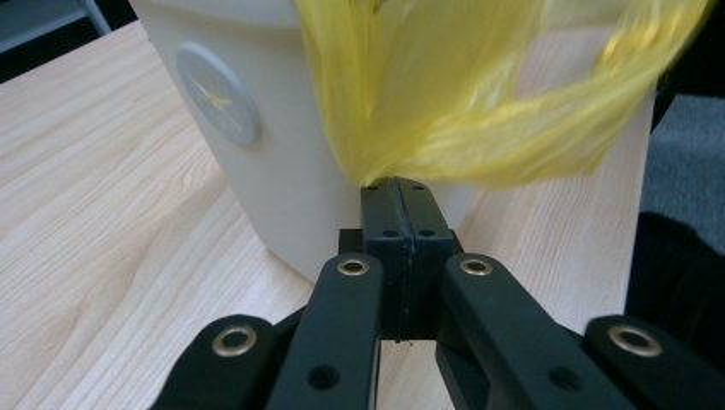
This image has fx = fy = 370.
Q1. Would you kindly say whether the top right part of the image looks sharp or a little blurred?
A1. It looks a little blurred and soft there.

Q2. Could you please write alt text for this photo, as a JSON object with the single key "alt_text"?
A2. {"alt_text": "A black gripper in front of a pale container and a thin yellow plastic bag, on a light wood-grain table."}

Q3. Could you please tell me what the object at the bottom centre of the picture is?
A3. It is a black robotic gripper with its jaws closed together.

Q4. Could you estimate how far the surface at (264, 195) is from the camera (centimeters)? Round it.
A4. Roughly 16 cm.

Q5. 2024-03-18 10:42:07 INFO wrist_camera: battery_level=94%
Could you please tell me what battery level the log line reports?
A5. The log line reports a battery level of 94%.

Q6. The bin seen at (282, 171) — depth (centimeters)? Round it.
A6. That's 12 cm.

